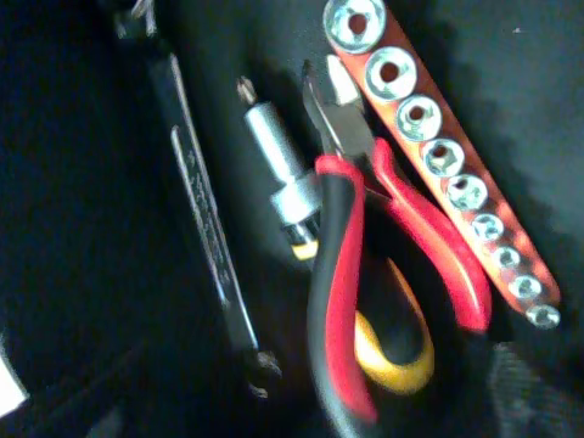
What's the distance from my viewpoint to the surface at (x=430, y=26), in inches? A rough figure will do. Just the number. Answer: 4
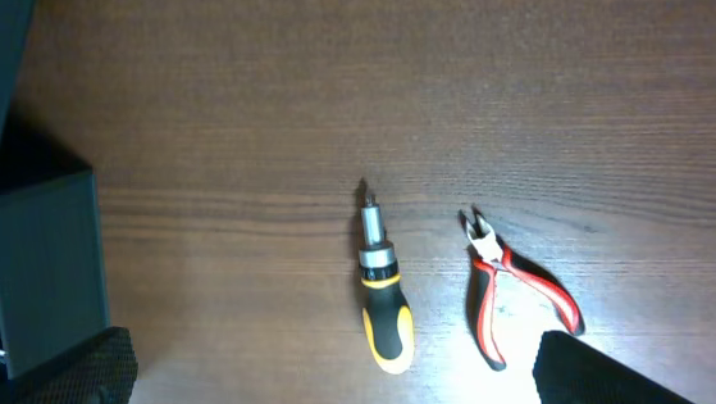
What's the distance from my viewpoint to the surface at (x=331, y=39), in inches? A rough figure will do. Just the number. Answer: 9
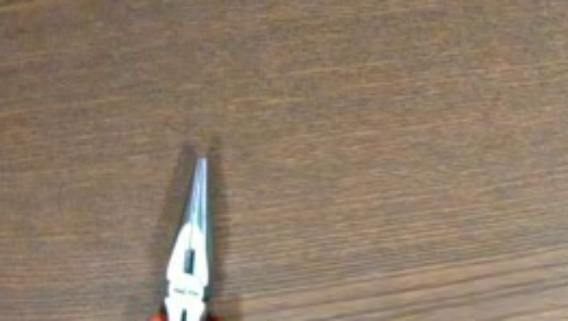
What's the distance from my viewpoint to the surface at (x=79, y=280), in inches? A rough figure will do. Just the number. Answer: 14
